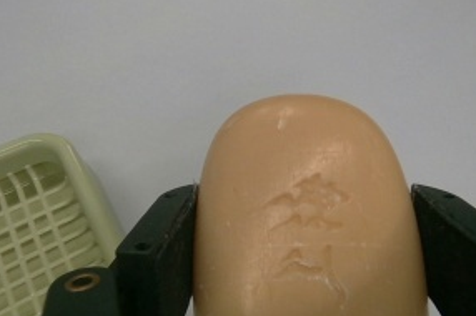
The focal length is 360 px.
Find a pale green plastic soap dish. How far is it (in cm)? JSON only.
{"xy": [15, 222], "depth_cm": 17.9}
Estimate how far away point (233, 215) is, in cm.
8.3
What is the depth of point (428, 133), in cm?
23.7
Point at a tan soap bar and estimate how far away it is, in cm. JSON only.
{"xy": [312, 313], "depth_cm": 7.3}
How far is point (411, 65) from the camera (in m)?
0.269
